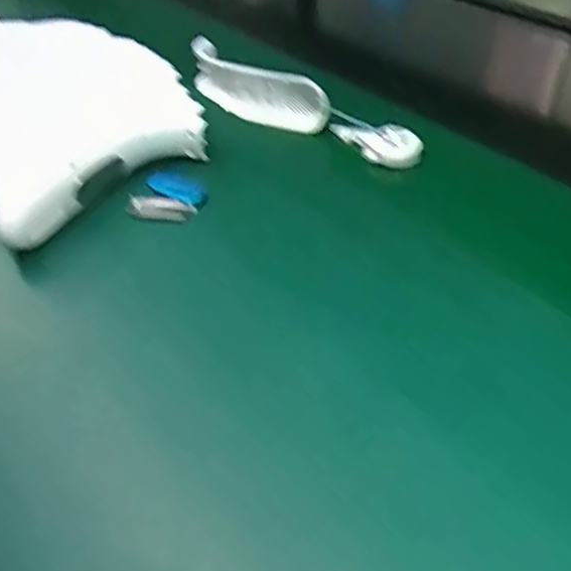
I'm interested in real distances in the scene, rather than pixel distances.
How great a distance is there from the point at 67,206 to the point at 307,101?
26.9 centimetres

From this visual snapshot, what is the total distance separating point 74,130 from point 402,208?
684 millimetres

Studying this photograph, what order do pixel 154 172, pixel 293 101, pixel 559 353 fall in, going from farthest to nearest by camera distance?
1. pixel 293 101
2. pixel 154 172
3. pixel 559 353

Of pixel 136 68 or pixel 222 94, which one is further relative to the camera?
pixel 136 68

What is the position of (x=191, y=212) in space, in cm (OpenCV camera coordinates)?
(-8.1, -6.2, 55.3)

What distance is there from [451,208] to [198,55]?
0.321 meters

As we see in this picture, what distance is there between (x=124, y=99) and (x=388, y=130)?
0.689 metres

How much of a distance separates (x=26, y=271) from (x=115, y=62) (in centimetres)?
65.1

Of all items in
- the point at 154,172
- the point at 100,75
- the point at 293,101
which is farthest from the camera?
the point at 100,75

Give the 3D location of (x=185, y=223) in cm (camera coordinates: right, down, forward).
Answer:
(-8.5, -5.3, 55.0)

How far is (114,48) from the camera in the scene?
101.5 cm

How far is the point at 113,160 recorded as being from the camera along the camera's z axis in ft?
1.805

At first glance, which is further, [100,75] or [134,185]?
[100,75]

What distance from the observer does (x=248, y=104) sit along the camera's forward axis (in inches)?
28.22

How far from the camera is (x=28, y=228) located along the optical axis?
1.680ft

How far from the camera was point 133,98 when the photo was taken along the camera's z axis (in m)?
1.160

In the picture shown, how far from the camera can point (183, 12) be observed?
135.2 cm

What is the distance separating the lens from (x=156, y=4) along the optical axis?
48.93 inches

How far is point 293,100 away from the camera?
67.5cm

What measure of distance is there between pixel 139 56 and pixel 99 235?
63.6cm

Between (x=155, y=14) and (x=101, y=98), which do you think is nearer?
(x=101, y=98)

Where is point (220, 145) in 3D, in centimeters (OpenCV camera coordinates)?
(-6.3, -13.4, 61.6)

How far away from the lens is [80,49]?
3.104ft
